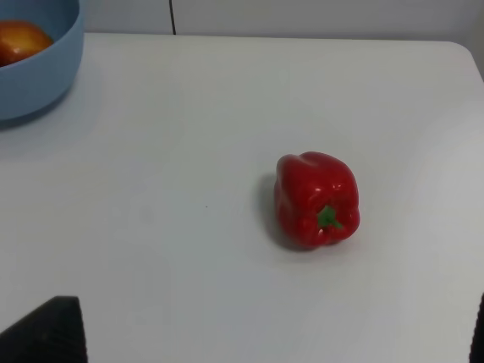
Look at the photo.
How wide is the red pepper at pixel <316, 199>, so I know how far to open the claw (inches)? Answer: Approx. 2.8 inches.
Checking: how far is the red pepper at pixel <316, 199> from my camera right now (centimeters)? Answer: Approx. 42.0 centimeters.
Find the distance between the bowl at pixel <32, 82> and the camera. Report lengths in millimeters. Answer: Approx. 485 millimeters.
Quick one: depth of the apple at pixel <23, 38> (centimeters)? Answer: Approx. 52.1 centimeters.
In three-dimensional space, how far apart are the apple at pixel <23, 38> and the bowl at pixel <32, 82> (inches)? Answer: Approx. 2.7 inches.
